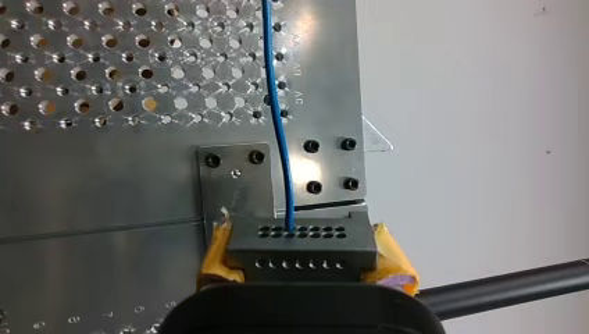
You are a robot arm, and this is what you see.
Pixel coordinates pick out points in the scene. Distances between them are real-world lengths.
distance from the spot at <121, 308> to the spot at <231, 198> - 10.1 centimetres.
the spot at <231, 198> z distance from camera - 28.9 centimetres.
the spot at <121, 308> range from camera - 27.7 centimetres.
which nearer the spot at <470, 195> vs the spot at <309, 138> - The spot at <309, 138>.
the spot at <421, 130> z distance from camera - 37.8 centimetres.
